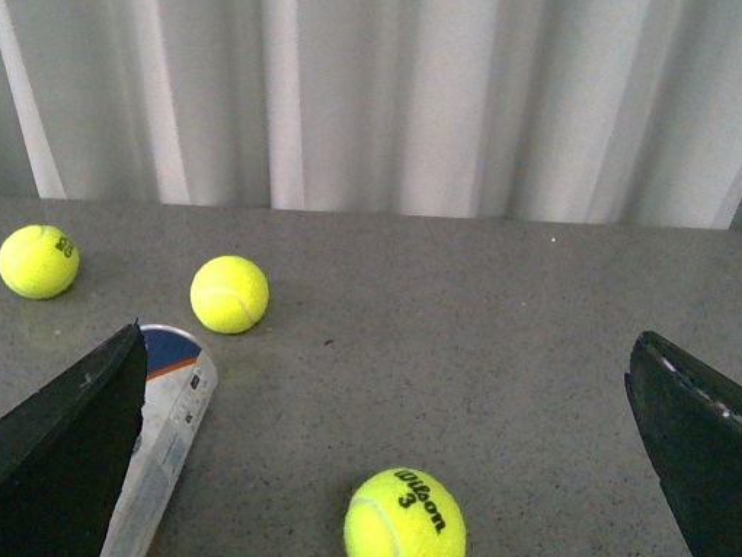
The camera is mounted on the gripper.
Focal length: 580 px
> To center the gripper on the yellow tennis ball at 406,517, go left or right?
Right
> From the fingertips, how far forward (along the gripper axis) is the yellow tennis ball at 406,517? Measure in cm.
10 centimeters
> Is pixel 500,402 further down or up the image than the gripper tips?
Down
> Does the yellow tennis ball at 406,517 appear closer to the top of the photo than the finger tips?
No
